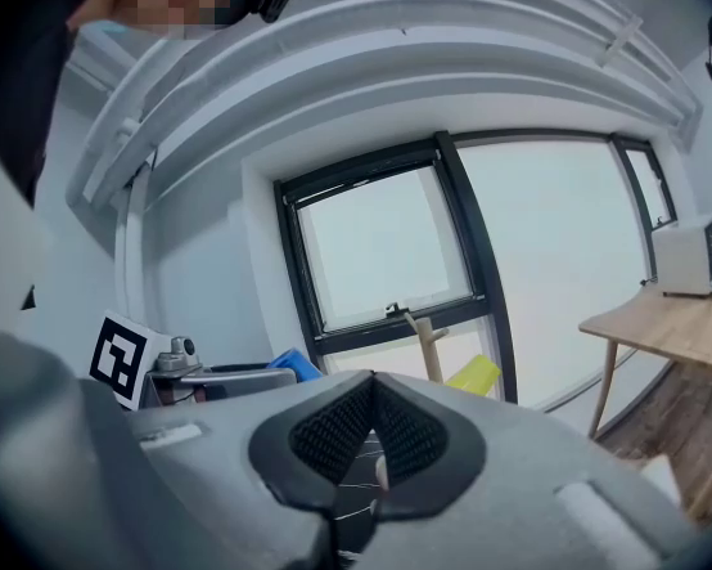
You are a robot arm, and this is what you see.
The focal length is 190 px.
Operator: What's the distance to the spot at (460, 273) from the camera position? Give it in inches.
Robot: Looks like 35.3 in.
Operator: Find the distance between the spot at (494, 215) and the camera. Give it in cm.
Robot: Roughly 81.8 cm.
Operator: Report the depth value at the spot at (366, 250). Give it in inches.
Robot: Around 38.9 in.
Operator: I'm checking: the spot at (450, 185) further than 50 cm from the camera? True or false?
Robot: true
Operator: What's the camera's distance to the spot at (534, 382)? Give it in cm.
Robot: The camera is 78.4 cm from the spot at (534, 382).
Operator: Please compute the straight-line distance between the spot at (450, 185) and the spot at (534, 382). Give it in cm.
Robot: Somewhere around 119.5 cm.
